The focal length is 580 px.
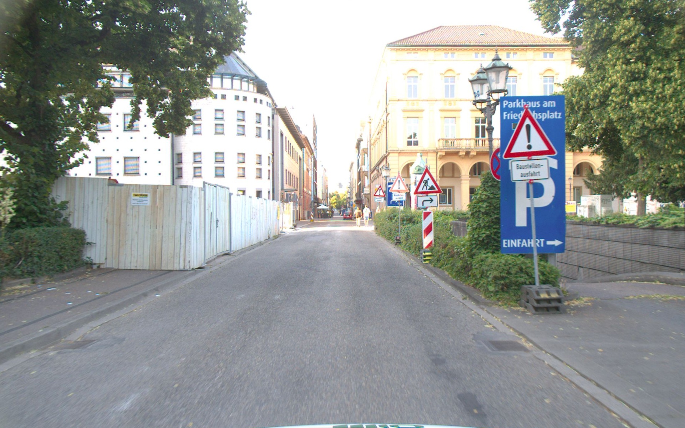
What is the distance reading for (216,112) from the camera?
51.0 metres

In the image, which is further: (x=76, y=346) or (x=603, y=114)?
(x=603, y=114)

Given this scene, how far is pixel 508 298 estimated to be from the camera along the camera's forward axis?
30.4 feet

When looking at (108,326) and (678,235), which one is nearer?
(108,326)

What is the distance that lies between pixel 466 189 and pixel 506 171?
51147mm

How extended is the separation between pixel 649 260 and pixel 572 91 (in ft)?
34.5

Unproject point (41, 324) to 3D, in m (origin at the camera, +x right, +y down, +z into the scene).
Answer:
(-3.98, 1.42, 7.49)

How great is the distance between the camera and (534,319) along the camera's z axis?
7952 millimetres

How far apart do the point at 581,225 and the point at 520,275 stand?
895 cm

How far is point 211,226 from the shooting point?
1676 centimetres

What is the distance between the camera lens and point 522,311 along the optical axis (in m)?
8.50

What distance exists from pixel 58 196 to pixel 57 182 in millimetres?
472

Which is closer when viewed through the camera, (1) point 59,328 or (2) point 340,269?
(1) point 59,328

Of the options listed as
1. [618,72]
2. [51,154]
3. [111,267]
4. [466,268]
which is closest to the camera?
[466,268]

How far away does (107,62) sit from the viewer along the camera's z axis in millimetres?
15079

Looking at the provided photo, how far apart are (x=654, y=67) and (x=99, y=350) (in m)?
20.6

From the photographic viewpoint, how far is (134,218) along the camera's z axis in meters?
14.2

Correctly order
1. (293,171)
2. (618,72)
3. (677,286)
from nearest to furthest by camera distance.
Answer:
(677,286) → (618,72) → (293,171)

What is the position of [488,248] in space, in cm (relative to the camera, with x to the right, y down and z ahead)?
(263, 67, 1076)

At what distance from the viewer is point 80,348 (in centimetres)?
684

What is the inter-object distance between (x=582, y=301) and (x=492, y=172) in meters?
2.99

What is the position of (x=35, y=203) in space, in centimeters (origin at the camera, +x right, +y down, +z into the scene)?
(-712, -16, 1311)

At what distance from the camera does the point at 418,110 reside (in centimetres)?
5951
